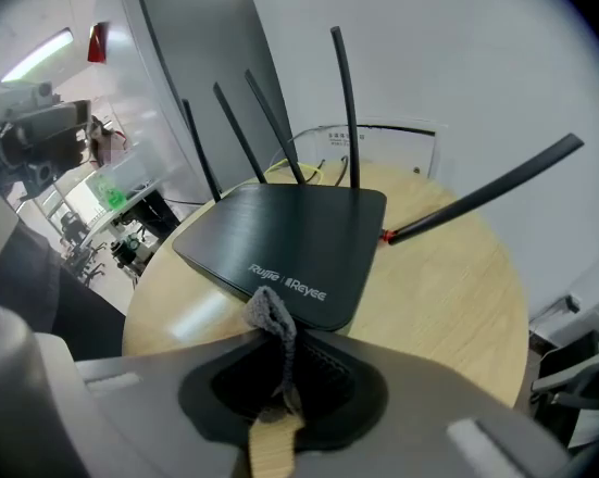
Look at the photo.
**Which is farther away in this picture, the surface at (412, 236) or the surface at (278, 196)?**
surface at (278, 196)

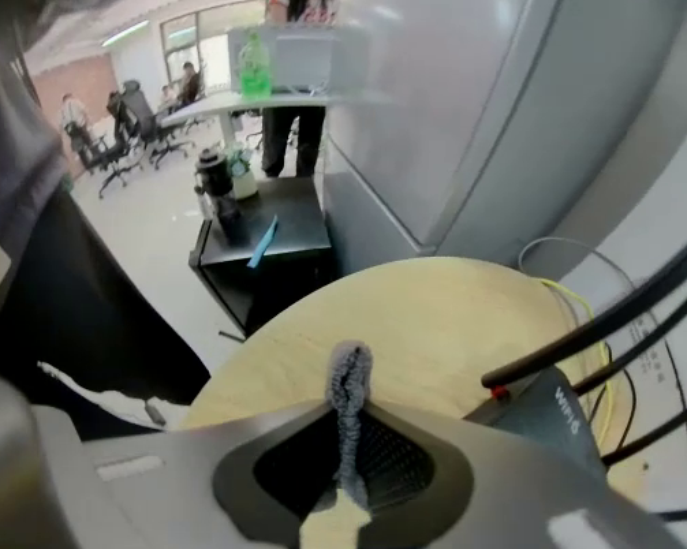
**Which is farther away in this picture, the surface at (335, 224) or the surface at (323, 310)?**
surface at (335, 224)

